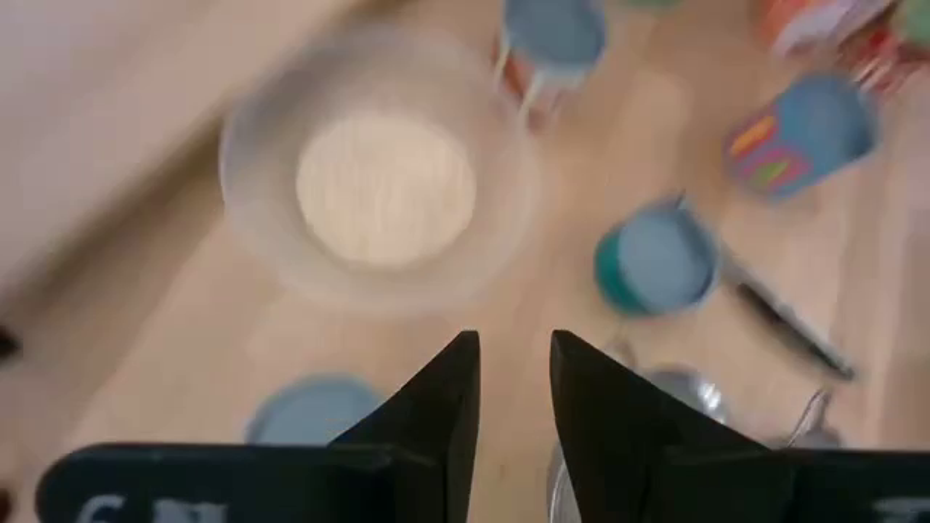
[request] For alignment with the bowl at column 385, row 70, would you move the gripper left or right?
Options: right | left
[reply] left
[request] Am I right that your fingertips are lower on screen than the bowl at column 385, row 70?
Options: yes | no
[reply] yes
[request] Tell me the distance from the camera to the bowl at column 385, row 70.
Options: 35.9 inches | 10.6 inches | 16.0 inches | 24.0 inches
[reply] 10.6 inches
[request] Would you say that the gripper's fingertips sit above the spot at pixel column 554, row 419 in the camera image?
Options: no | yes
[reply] yes
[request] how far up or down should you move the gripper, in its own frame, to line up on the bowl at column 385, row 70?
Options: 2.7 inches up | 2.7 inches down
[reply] 2.7 inches up
